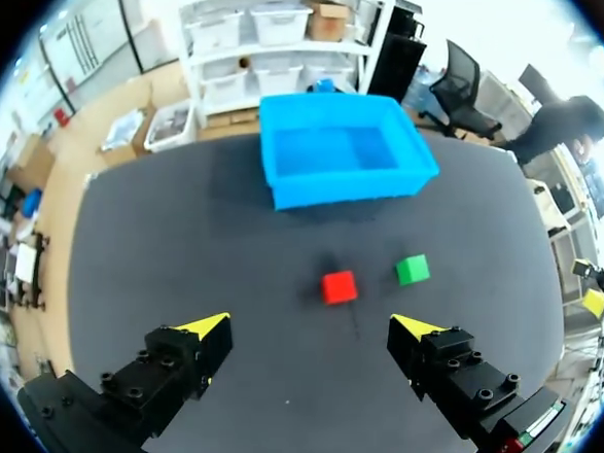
What's the range from the camera to point (222,372)? (Unit: centimetres) Round it. Say it as you would aloud.
twenty centimetres
which one is more distant point (192,292) or point (386,70)
point (386,70)
Point (161,316): more than 40 centimetres from the lens or not?
no
